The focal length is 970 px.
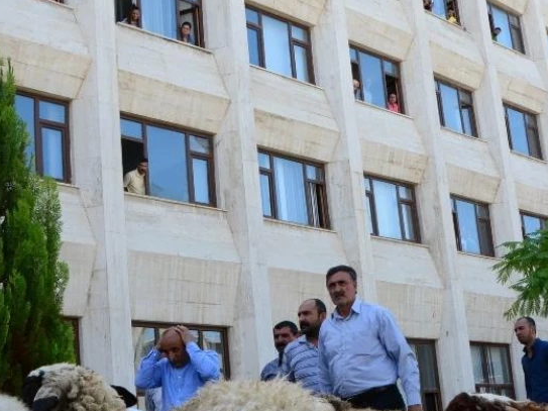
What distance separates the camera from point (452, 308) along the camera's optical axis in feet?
77.1

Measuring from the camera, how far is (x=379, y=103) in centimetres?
2468

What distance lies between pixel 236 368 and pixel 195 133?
479cm

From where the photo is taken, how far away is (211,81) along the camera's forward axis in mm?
20049

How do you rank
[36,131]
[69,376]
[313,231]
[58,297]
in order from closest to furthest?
[69,376] → [58,297] → [36,131] → [313,231]

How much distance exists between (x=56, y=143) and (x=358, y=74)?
9199 mm

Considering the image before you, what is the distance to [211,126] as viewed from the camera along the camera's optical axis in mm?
20038

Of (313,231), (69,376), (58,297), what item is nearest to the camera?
(69,376)

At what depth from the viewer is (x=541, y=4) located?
31276 millimetres

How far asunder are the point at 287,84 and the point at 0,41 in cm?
692

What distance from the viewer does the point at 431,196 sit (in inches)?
956

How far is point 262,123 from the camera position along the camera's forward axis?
20.8 m

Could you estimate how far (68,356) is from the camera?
12638 mm

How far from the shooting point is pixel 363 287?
69.9ft

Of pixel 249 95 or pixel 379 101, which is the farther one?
pixel 379 101

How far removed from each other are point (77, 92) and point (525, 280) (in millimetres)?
10942

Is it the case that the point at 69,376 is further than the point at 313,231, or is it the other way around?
the point at 313,231

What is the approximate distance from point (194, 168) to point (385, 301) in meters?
5.52

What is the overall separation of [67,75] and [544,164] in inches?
655

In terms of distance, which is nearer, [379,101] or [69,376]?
[69,376]

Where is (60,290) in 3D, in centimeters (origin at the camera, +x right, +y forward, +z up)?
(-290, 1354, -116)

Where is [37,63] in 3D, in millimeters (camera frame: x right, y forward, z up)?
(-4059, 17331, 2454)

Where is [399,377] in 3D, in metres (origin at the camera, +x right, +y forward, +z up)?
(0.99, 7.62, -1.36)
